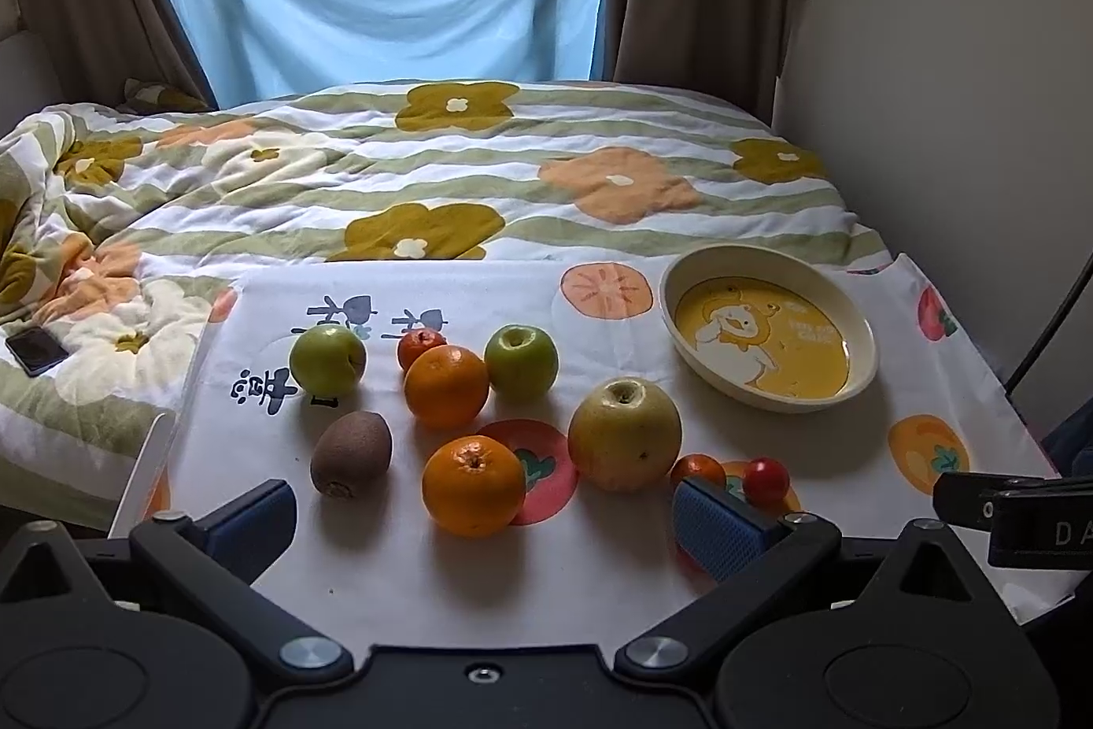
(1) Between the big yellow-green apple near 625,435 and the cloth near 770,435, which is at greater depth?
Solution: The cloth.
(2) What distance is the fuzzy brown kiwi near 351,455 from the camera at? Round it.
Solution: 35 centimeters.
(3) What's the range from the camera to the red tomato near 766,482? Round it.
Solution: 34 centimeters.
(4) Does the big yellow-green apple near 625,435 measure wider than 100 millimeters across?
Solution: No.
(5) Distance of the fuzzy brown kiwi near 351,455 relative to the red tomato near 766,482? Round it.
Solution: 27 centimeters.
